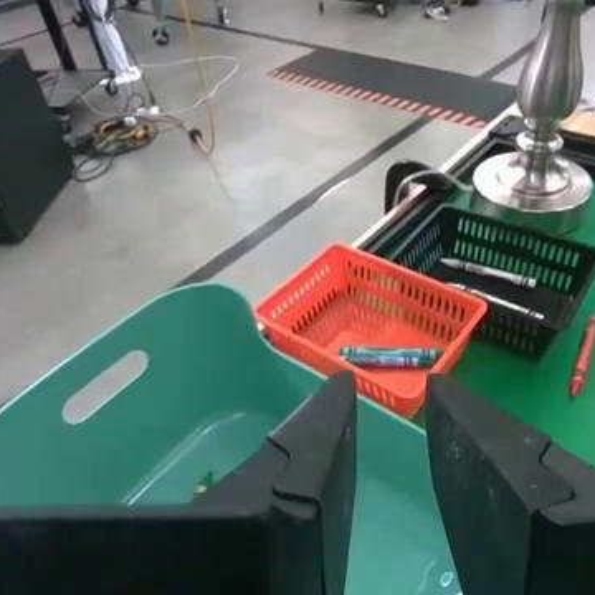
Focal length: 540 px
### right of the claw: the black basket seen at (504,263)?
Yep.

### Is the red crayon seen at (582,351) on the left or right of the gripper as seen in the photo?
Right.

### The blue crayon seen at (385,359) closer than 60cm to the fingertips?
Yep.

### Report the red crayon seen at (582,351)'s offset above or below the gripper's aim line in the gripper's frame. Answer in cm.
13.0cm down.

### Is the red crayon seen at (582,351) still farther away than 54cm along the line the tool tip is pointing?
Nope.

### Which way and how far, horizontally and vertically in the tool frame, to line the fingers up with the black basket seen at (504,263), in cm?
14.2cm right / 8.4cm down.

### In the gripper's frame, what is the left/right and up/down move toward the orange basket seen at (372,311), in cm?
1.5cm right / 11.8cm down.

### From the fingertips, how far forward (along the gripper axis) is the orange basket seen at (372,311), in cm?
35.8cm.

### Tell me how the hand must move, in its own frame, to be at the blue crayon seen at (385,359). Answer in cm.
2.3cm right / 13.8cm down / 30.0cm forward.

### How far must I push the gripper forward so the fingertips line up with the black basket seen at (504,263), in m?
0.396m.

